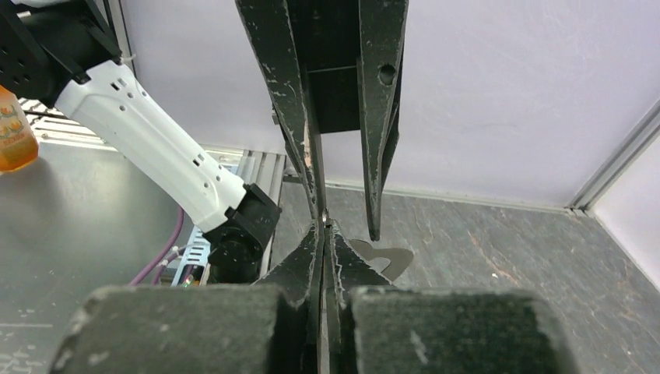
Compute the depth of point (426, 278) in camera coordinates.
a: 33.3 cm b: 20.3 cm c: 54.6 cm
Answer:
c
In the actual world, point (444, 30) is how far from point (173, 241)?
a: 194.4 cm b: 55.1 cm c: 103.5 cm d: 29.3 cm
Answer:
b
Where along the depth axis is point (449, 40), counting from the camera?
a: 17.6 cm b: 57.4 cm c: 31.8 cm d: 9.7 cm
Answer:
b
Tell me how far into the scene point (139, 132) sits, measured from the camera.
a: 60.6 cm b: 33.3 cm
Answer:
b
Please tell me the depth of point (152, 127) as seen from the camera.
a: 9.4 cm b: 34.0 cm c: 17.8 cm
Answer:
b
What depth does the camera see point (444, 30) at?
a: 56.4 cm b: 115.8 cm
Answer:
a
